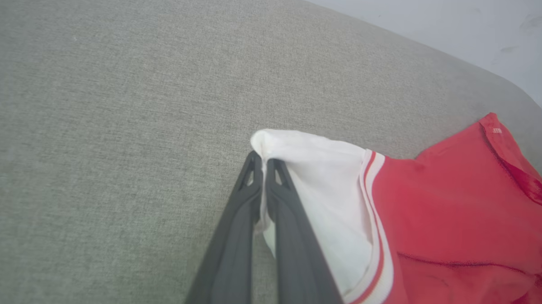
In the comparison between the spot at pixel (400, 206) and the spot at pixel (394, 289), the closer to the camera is the spot at pixel (394, 289).
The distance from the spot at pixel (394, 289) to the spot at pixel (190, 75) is 233 mm.
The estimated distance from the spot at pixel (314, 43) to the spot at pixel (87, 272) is 313 mm.
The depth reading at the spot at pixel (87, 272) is 123 mm.
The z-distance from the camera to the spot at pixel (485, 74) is 414 mm.
